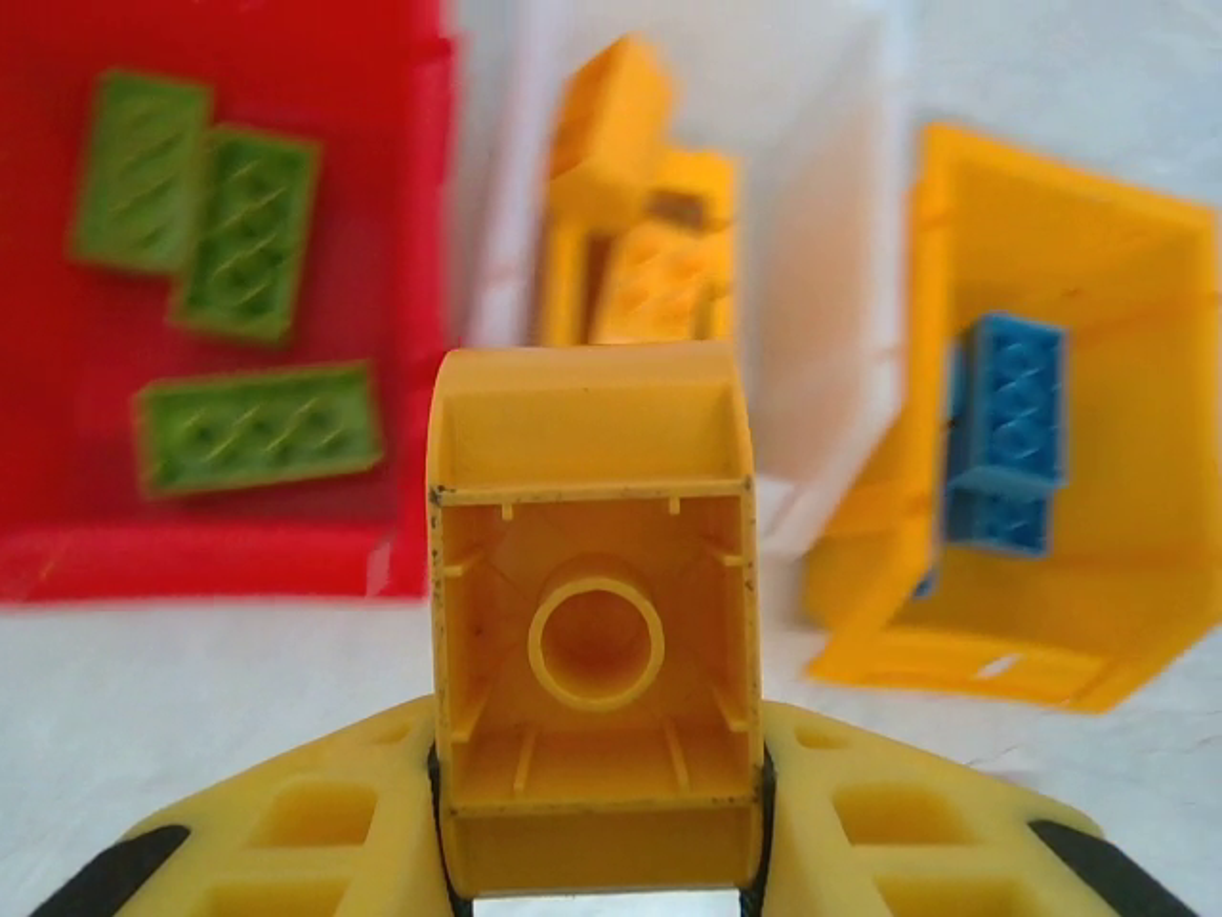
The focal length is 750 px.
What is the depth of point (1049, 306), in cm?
29.7
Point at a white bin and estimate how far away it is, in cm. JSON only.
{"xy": [795, 86], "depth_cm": 26.5}
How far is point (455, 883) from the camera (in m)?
0.06
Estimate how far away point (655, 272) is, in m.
0.24
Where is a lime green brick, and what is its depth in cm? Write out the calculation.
Location: (287, 425)
Edges: (252, 373), (264, 483)
Span in the image = √((264 − 252)² + (483 − 373)²) = 111 px
Actual span ≈ 3.3 cm
Depth = focal length × actual span / span in the image = 750 × 3.3 / 111 = 22.3 cm
